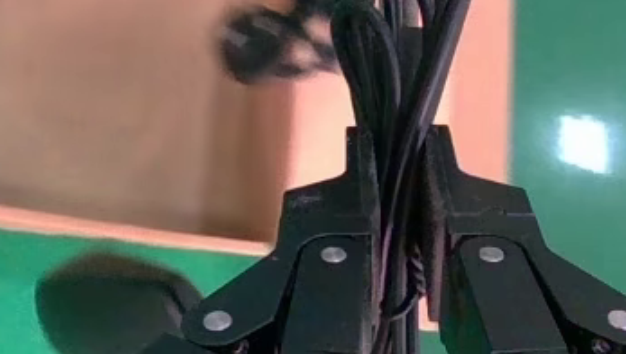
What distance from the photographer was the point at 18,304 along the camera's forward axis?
0.44 metres

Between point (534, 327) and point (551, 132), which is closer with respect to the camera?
point (534, 327)

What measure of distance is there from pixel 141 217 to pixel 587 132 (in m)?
0.39

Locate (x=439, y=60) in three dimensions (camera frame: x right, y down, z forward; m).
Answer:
(0.023, -0.022, 0.144)

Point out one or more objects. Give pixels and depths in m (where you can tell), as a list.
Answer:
- shallow brown cardboard box (123, 51): 0.478 m
- glossy black oval mouse (112, 316)

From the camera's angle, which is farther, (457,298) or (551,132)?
(551,132)

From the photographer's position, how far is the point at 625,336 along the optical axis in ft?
0.32

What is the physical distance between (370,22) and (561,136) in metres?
0.54

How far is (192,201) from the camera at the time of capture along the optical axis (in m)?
0.48

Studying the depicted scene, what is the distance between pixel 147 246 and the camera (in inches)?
18.42

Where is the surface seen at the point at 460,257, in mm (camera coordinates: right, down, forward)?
(21, 11, 112)

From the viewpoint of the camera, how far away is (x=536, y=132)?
63.4cm

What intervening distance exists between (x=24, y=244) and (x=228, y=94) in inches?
5.94

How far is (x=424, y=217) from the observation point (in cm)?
13.9

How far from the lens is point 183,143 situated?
0.49m

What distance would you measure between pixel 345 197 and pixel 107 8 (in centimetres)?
38.6

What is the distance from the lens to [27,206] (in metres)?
0.44

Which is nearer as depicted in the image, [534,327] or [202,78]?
[534,327]
